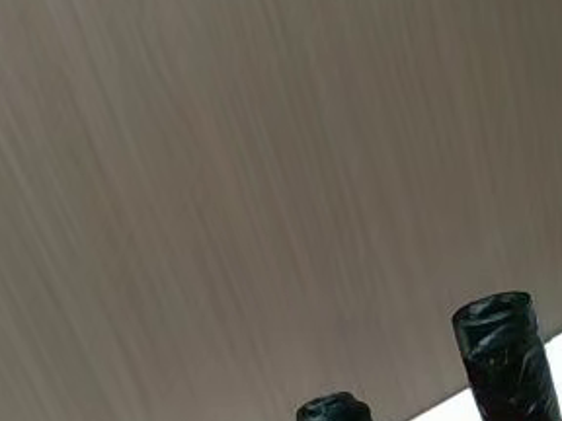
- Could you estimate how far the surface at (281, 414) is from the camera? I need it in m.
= 0.602
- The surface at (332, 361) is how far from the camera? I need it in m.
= 0.614
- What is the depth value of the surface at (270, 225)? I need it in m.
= 0.581
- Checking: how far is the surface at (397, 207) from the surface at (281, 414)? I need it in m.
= 0.190
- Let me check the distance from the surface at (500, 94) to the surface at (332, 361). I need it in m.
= 0.265
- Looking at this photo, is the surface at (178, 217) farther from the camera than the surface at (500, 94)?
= no
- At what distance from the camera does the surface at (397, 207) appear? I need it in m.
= 0.622
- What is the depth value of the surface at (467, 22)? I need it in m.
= 0.627
